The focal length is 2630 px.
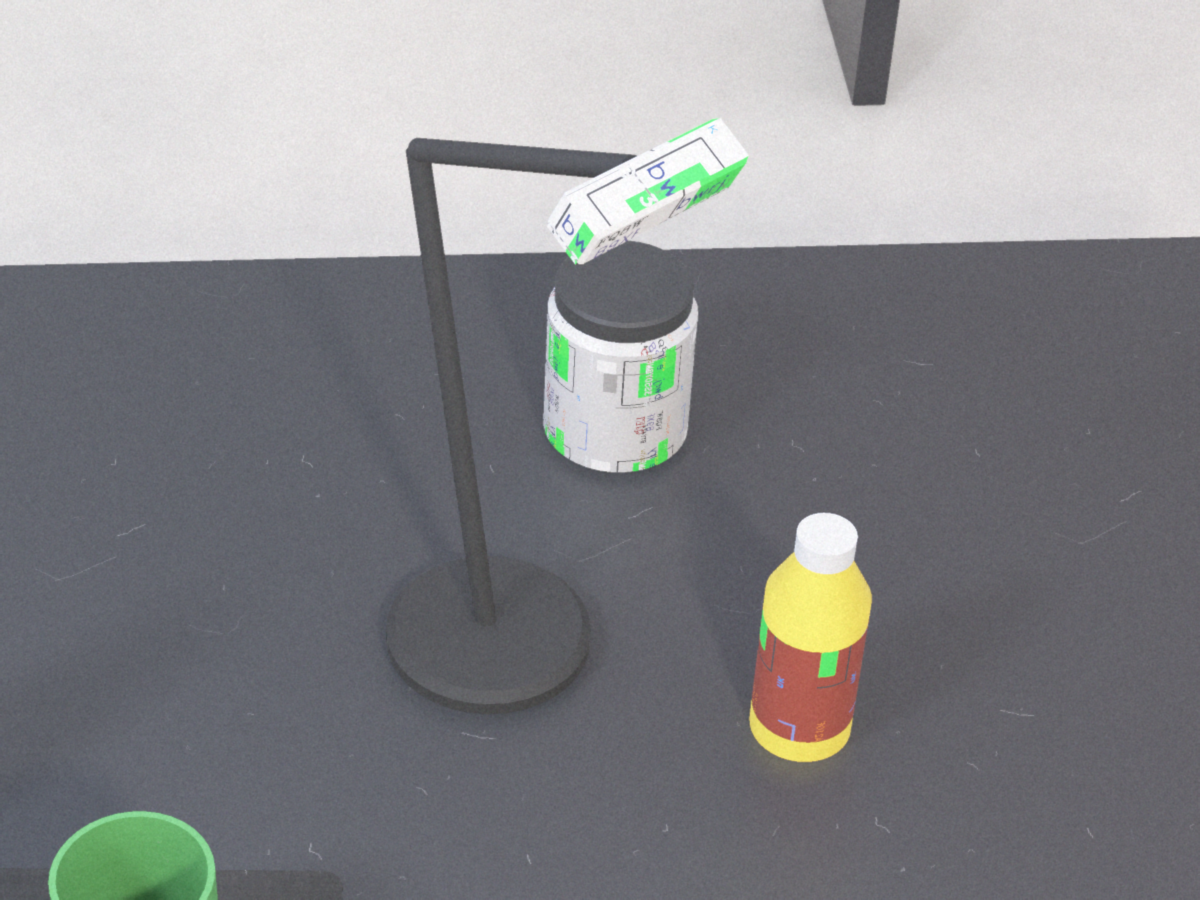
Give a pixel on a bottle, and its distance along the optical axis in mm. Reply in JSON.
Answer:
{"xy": [811, 644], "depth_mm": 1321}

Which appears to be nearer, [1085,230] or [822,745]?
[822,745]

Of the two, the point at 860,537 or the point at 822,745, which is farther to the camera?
the point at 860,537

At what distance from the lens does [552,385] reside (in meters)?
1.52

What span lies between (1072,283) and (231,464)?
21.82 inches

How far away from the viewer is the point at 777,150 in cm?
284.3

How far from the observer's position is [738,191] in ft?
9.14

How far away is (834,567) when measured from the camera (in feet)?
4.27

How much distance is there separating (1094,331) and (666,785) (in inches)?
18.58

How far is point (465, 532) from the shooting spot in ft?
4.54

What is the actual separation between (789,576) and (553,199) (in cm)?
148.6

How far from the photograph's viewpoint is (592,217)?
1103 mm

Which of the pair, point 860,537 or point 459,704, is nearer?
point 459,704

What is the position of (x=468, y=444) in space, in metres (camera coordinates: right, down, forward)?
(-0.068, -0.003, 1.356)

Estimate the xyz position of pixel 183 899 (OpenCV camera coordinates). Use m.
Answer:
(-0.193, 0.208, 1.220)

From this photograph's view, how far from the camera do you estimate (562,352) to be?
1.49 metres

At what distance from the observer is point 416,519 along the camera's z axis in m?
1.50

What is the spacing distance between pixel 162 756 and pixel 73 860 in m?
0.19
